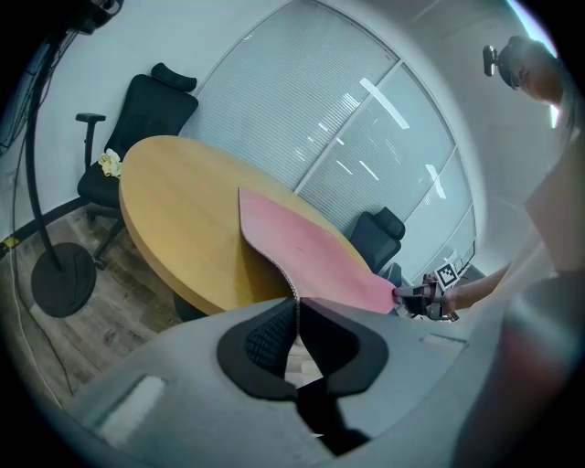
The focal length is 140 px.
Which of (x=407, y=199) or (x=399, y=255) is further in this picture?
(x=399, y=255)

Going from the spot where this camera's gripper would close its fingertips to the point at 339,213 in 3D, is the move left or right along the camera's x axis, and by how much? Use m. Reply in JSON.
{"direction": "right", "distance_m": 0.392}

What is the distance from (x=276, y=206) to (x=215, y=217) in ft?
0.83

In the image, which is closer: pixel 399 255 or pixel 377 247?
pixel 377 247

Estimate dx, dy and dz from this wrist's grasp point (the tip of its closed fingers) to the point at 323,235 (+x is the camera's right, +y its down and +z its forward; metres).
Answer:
(0.098, -0.039, 0.382)

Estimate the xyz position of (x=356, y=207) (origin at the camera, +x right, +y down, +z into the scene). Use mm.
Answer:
(559, -209, 1151)

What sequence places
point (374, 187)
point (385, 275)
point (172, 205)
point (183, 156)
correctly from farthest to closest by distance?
point (385, 275) > point (374, 187) > point (183, 156) > point (172, 205)

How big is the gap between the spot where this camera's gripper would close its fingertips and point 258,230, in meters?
0.15

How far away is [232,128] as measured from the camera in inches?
32.16

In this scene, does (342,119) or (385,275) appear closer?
(342,119)

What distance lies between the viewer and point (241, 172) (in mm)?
509

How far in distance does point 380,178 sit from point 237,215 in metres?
1.25

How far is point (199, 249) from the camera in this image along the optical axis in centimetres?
12.9

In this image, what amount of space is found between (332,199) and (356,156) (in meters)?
0.40

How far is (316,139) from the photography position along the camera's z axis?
0.90m

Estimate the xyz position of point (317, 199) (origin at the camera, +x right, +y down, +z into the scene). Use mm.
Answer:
(195, -260, 1103)

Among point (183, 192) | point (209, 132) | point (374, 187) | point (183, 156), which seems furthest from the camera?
point (374, 187)

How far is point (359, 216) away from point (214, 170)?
1175 millimetres

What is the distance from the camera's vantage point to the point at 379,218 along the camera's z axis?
1125mm

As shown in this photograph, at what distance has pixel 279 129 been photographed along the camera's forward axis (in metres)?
0.85

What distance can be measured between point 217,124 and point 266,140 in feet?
1.31

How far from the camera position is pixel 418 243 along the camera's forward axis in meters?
1.39

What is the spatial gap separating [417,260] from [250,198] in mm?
2228

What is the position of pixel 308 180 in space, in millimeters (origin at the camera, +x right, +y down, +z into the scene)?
(114, -396, 1030)

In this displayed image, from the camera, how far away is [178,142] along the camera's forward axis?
0.33 metres

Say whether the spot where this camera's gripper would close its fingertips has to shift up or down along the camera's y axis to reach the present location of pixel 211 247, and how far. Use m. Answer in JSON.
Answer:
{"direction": "up", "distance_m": 0.035}

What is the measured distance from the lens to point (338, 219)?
1.19 meters
